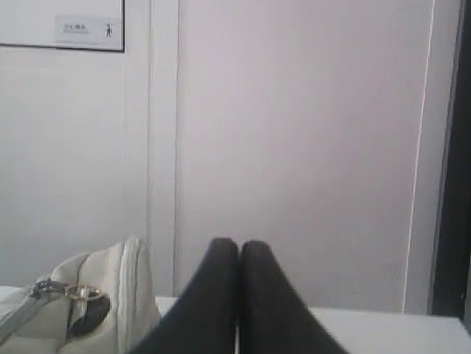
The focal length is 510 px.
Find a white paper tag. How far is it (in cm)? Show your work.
Location: (84, 31)
Endpoints: (55, 28), (121, 34)
Size in pixels = √((121 − 55)² + (34 − 28)²) = 66 px
Actual size ≈ 14.8 cm
Distance = focal length × actual size ÷ size in pixels = 510 × 14.8 ÷ 66 = 114.4 cm
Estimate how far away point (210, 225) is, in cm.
115.3
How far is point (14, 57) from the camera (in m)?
1.140
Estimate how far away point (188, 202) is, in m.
1.149
